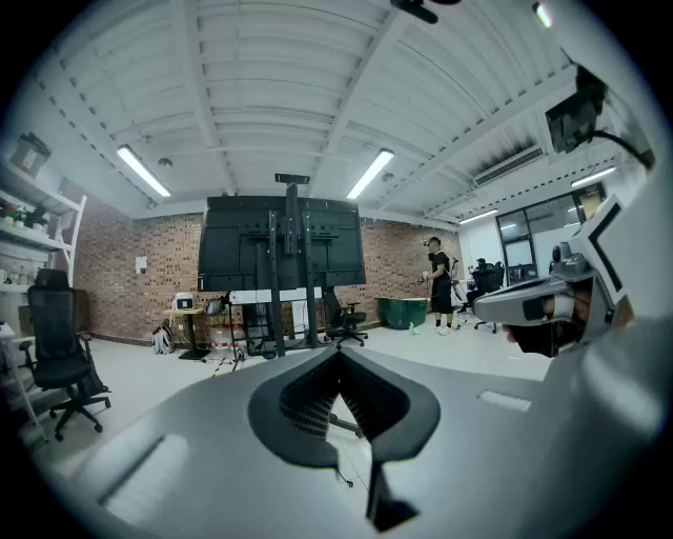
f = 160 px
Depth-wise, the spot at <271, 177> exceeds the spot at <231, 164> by 0.48 m.
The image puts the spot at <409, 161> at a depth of 2.16 m.
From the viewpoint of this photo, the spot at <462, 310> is 3.14 m away.
